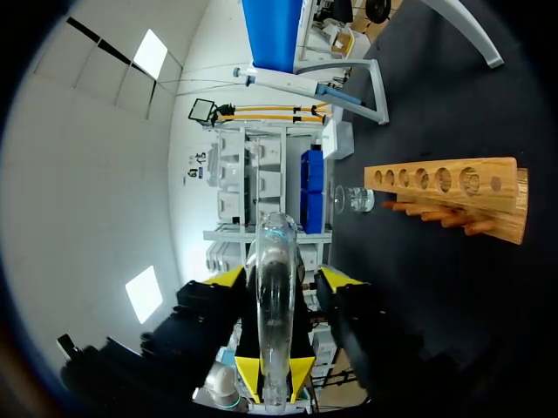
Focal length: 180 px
- range delta pixel 175,248 minus pixel 148,92: 0.9 metres
- pixel 198,219 vs pixel 149,124 farther: pixel 198,219
- lens-to-pixel 232,98 distance: 2.2 metres
- measured depth of pixel 213,203: 2.4 metres
- pixel 407,97 z distance from camera: 0.2 metres
- true distance pixel 232,98 to pixel 175,248: 2.4 metres
